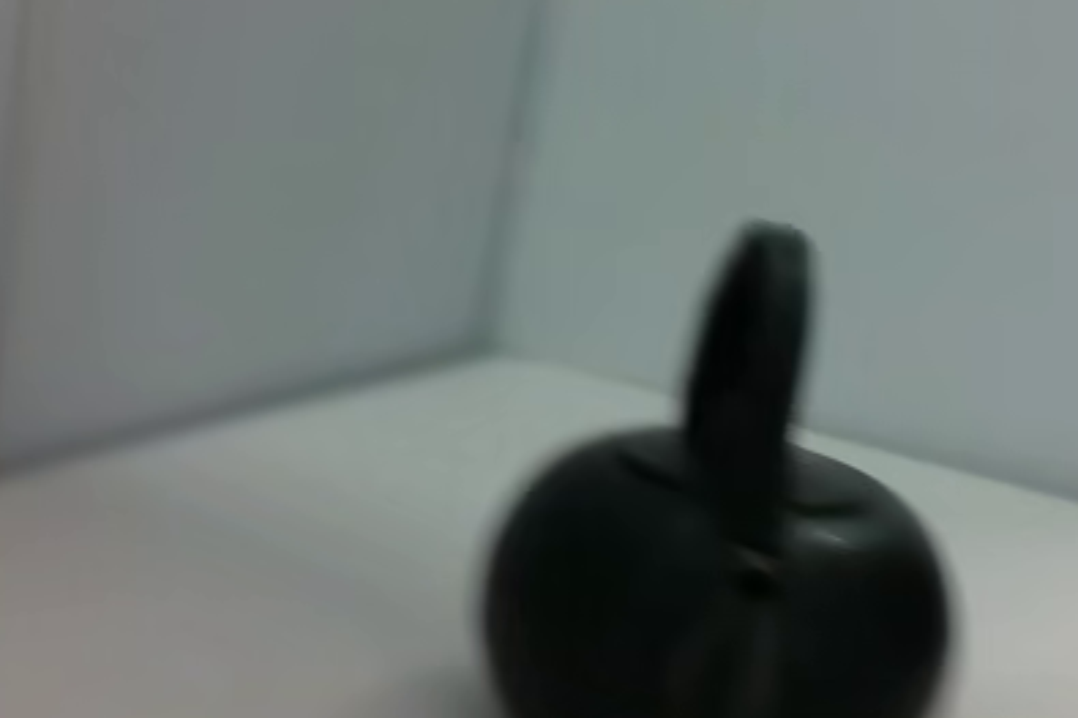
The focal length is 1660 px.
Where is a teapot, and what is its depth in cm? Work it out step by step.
Location: (719, 610)
Edge pixels: (601, 438), (927, 711)
Size in pixels = sqrt((927 - 601)^2 + (711 - 438)^2) = 425 px
Actual size: about 10.7 cm
Depth = focal length * actual size / size in pixels = 1660 * 10.7 / 425 = 41.8 cm
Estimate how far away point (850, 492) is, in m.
0.43
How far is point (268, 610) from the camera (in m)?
0.52
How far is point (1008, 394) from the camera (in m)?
0.85
